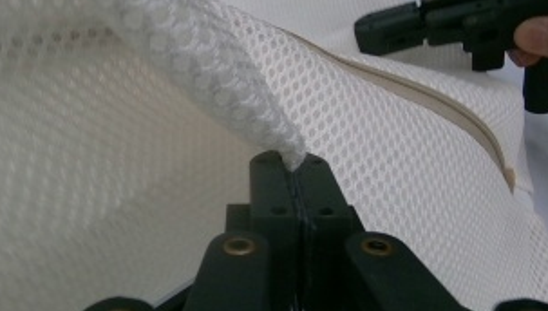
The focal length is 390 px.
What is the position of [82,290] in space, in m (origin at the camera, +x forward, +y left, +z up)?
(0.118, 0.060, -0.042)

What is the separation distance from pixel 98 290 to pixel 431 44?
23.1cm

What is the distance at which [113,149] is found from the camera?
0.13 meters

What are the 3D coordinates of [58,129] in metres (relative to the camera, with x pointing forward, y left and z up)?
(0.117, 0.066, 0.008)

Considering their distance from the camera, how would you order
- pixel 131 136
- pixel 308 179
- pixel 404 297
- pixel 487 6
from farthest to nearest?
pixel 487 6, pixel 131 136, pixel 308 179, pixel 404 297

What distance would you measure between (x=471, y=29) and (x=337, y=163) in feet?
0.48

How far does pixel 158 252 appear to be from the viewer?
0.14m

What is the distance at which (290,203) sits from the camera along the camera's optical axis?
0.08 m

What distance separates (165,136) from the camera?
14.2cm

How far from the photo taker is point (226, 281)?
0.200 feet

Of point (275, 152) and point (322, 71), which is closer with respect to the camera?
point (275, 152)

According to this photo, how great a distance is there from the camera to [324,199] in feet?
0.28

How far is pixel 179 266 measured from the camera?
0.14 m

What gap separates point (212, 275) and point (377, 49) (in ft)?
0.78

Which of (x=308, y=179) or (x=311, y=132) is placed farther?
(x=311, y=132)

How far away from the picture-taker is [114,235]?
5.09 inches

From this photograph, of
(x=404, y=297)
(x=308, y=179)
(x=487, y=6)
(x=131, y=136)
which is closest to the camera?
(x=404, y=297)

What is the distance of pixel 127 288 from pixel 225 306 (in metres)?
0.09

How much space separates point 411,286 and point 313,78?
9.8cm

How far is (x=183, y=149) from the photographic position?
14.4cm

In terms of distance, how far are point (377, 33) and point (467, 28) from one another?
54 mm

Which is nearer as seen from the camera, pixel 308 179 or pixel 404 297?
pixel 404 297

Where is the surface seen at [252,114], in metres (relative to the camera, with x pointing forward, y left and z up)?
(0.099, 0.006, 0.010)
